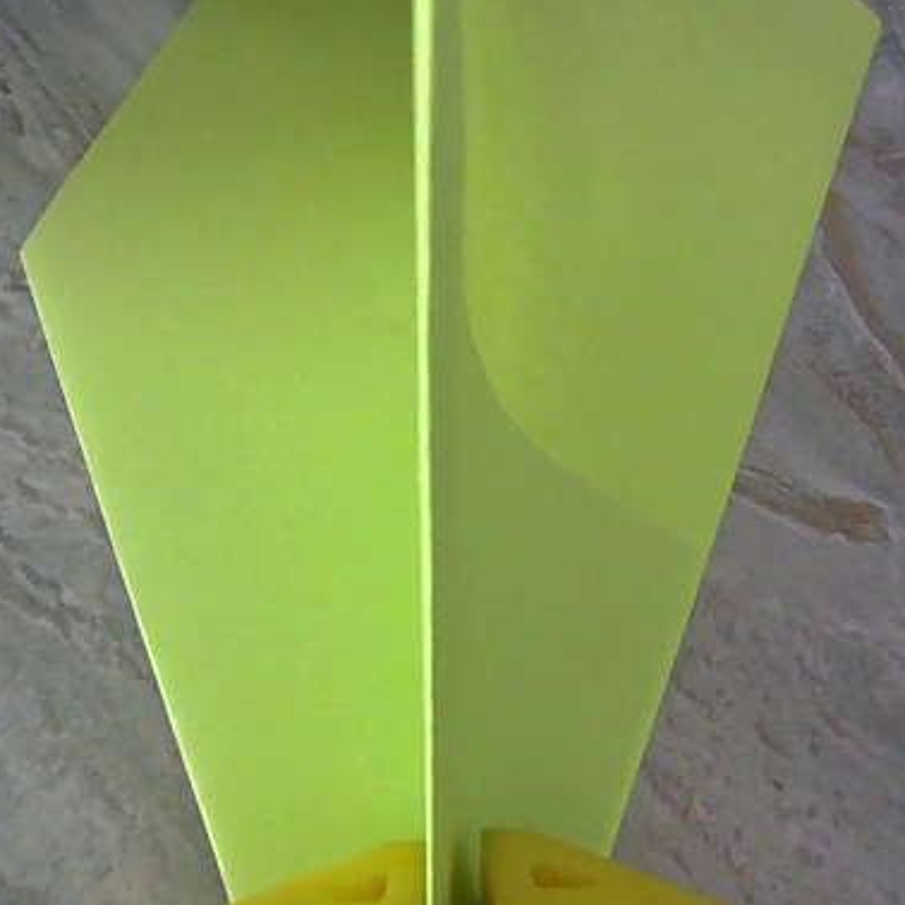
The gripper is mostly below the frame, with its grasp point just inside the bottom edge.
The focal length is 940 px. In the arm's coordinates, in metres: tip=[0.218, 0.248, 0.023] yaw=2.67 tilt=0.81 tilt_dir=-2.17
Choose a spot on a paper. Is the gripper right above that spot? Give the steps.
Paper: at (412, 274)
Spot straight below the gripper: (451, 881)
Error right in the image: about -0.005 m
Error up in the image: about 0.073 m
Image right, in the arm's axes = (cos(yaw), sin(yaw)) = (cos(2.67), sin(2.67)) = (-0.891, 0.454)
Image up, in the arm's axes = (-sin(yaw), cos(yaw)) = (-0.454, -0.891)
Move = error right * image right + error up * image up = -0.005 * (-0.891, 0.454) + 0.073 * (-0.454, -0.891) = (-0.029, -0.067) m
New position = tip + move = (0.218, 0.248) + (-0.029, -0.067) = (0.189, 0.181) m
Distance to move = sqrt((-0.029)^2 + (-0.067)^2) = 0.073 m
Lined up (within 0.02 m)? 0.073 >= 0.02, so no
